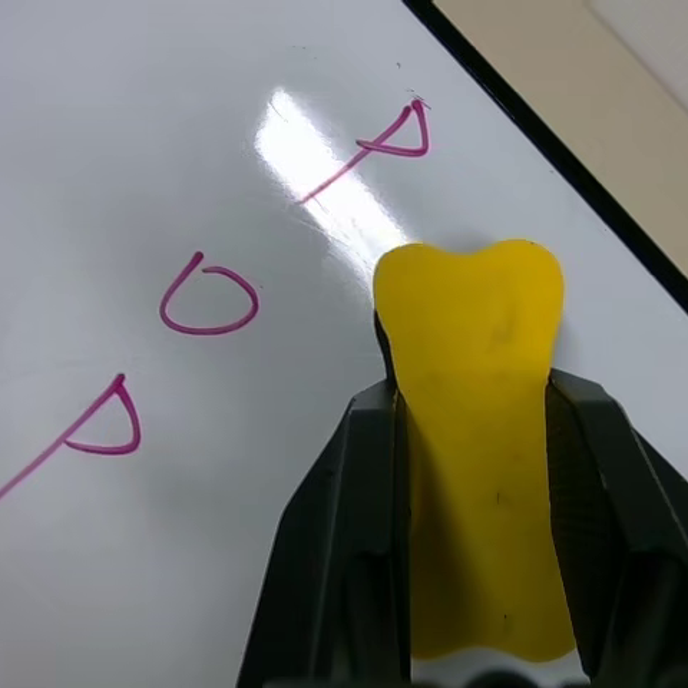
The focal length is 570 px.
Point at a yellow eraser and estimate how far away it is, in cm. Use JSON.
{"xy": [473, 432], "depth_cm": 9.0}
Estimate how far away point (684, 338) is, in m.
0.119
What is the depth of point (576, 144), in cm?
12.5
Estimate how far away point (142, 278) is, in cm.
12.3
